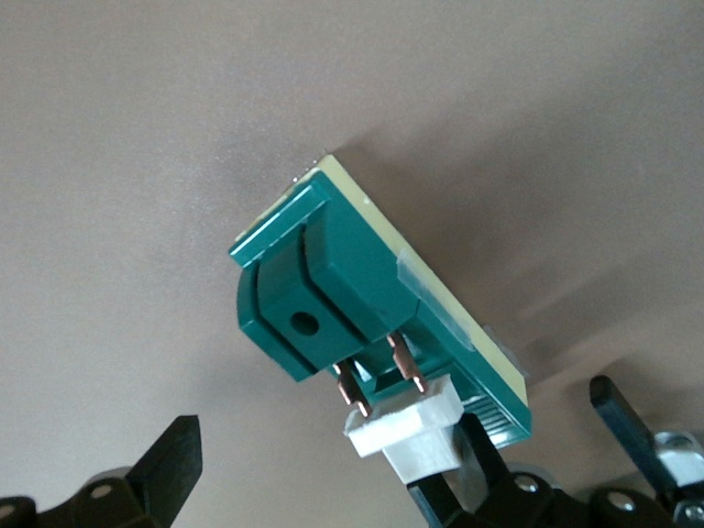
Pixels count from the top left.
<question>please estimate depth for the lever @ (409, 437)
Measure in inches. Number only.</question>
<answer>5.3</answer>
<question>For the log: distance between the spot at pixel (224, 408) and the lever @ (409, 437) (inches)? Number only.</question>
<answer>4.7</answer>
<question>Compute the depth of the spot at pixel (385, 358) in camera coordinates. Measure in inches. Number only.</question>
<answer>5.6</answer>
